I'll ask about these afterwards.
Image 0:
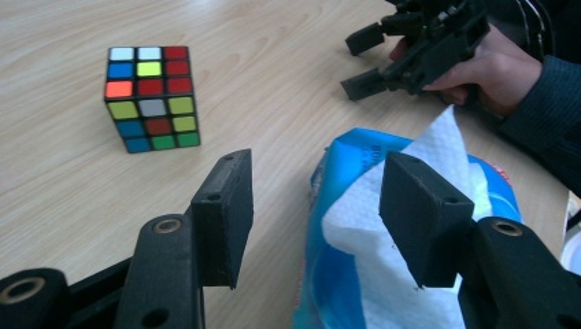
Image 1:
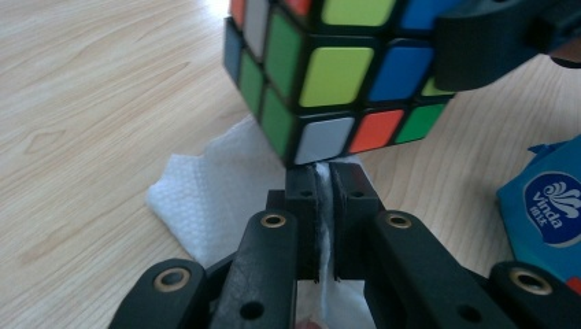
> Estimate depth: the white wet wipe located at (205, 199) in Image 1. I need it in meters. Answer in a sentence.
Judging by eye, the white wet wipe located at (205, 199) in Image 1 is 0.139 meters from the camera.
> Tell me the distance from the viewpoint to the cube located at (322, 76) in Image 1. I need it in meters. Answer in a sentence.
The cube located at (322, 76) in Image 1 is at a depth of 0.064 meters.
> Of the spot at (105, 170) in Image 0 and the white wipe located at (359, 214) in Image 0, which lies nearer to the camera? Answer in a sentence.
In the depth comparison of the spot at (105, 170) in Image 0 and the white wipe located at (359, 214) in Image 0, the closer one is the white wipe located at (359, 214) in Image 0.
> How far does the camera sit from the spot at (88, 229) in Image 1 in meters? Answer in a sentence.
The camera is separated from the spot at (88, 229) in Image 1 by 0.136 meters.
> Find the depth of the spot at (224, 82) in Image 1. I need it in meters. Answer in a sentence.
The range from the camera to the spot at (224, 82) in Image 1 is 0.208 meters.
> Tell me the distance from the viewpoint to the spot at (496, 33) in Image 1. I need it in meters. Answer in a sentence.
Relative to the camera, the spot at (496, 33) in Image 1 sits at a depth of 0.061 meters.
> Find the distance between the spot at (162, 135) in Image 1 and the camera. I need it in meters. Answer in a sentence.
Along the camera's viewing axis, the spot at (162, 135) in Image 1 is 0.174 meters out.
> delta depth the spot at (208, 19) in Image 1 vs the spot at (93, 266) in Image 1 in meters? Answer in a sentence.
Along the optical axis, the spot at (208, 19) in Image 1 is offset behind the spot at (93, 266) in Image 1 by 0.129 meters.
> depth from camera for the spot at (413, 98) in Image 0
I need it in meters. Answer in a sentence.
The spot at (413, 98) in Image 0 lies at roughly 0.327 meters from the camera.
